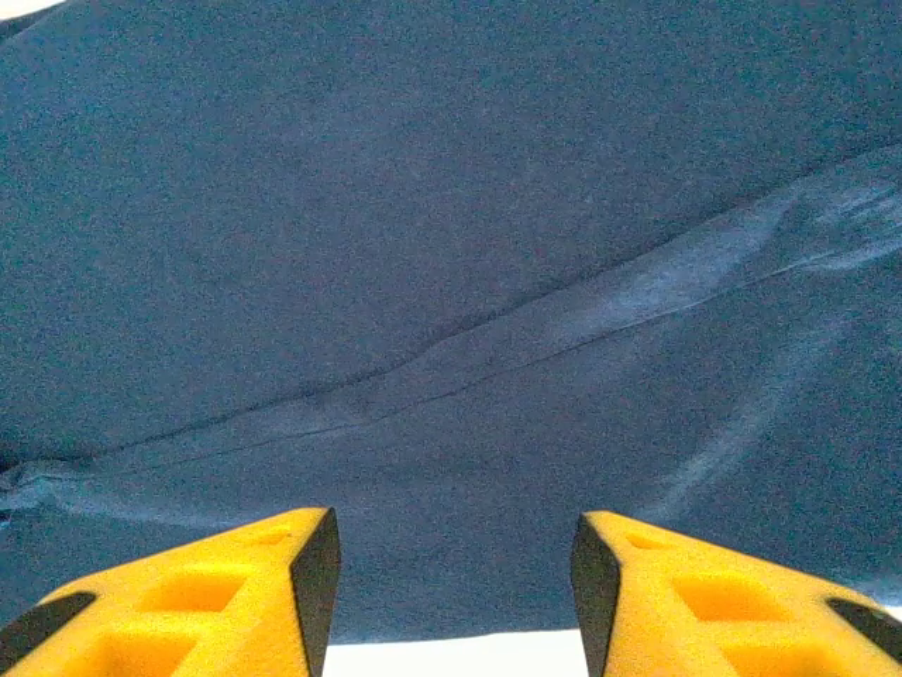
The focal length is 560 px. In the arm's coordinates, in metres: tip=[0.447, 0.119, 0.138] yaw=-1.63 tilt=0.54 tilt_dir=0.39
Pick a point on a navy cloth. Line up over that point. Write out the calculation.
Navy cloth: pixel (465, 275)
Going straight down, the gripper lands at: (533, 431)
Gap right in the image ≈ -0.027 m
Gap up in the image ≈ 0.060 m
Image right, in the arm's axes = (cos(yaw), sin(yaw)) = (cos(-1.63), sin(-1.63)) = (-0.059, -0.998)
Image up, in the arm's axes = (-sin(yaw), cos(yaw)) = (0.998, -0.059)
Move = gap right × image right + gap up × image up = -0.027 × (-0.059, -0.998) + 0.060 × (0.998, -0.059) = (0.061, 0.023) m
Target = tip + move = (0.447, 0.119) + (0.061, 0.023) = (0.508, 0.142) m
Length of the move = √(0.061² + 0.023²) = 0.065 m
Lined up to begin with (within 0.02 m)? 0.065 ≥ 0.02, so no
